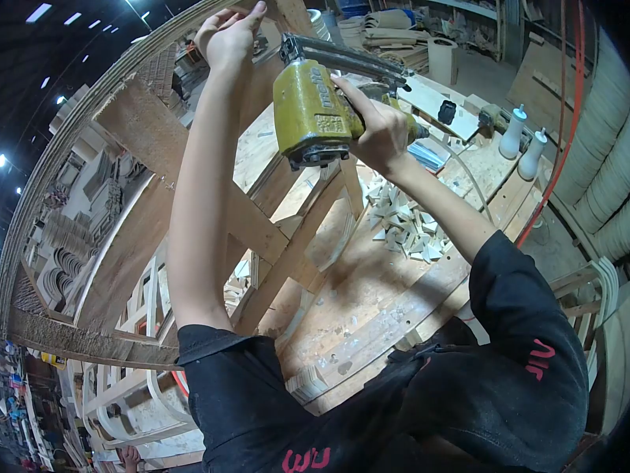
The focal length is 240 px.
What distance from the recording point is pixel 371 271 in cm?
63.6

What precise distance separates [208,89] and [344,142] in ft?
0.435

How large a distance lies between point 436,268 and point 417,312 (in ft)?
0.379

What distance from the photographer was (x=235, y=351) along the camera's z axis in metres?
0.199

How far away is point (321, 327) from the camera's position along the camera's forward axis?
0.604m

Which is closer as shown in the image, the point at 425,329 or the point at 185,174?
the point at 185,174

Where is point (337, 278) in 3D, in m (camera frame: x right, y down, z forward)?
(0.063, 0.113, 0.647)

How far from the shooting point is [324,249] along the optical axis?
69.4 cm

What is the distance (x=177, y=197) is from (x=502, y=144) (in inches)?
33.27

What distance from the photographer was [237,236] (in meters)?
0.308

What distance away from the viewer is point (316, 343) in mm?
588

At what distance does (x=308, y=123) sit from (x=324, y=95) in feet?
0.125

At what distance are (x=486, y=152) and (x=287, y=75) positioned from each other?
71.5 cm

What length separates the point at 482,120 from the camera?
2.022 ft

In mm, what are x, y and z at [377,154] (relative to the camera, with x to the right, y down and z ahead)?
(74, -94, 264)

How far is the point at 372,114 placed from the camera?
226 millimetres

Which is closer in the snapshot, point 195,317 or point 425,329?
point 195,317

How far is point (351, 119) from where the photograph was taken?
23.7cm

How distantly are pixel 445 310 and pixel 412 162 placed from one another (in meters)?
0.435

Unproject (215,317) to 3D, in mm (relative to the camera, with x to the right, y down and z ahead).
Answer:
(-92, 76, 204)
